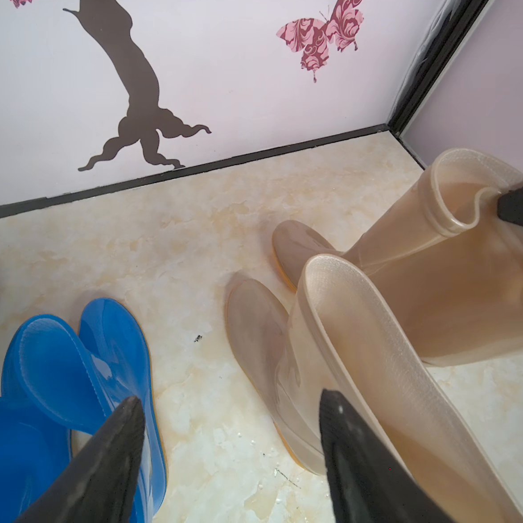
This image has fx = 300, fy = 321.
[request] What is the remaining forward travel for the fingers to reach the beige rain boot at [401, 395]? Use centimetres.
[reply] around 7 centimetres
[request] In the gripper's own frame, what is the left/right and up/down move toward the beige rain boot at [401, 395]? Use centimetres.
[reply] 11 centimetres right, 8 centimetres down
